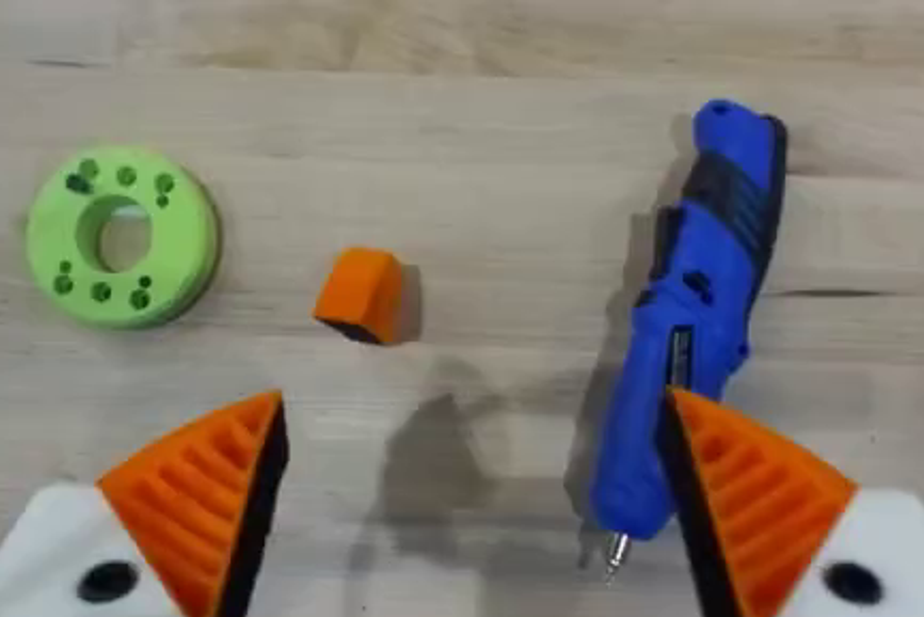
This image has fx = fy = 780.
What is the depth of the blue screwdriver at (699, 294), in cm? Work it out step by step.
Real size ≈ 19.9 cm
Endpoints: (633, 536), (750, 110)
Size in pixels = √((750 − 633)² + (536 − 110)²) = 442 px
Distance = focal length × real size ÷ size in pixels = 780 × 19.9 ÷ 442 = 35.1 cm
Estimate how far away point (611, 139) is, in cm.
39.1
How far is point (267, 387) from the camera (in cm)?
38.9
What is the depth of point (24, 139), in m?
0.402
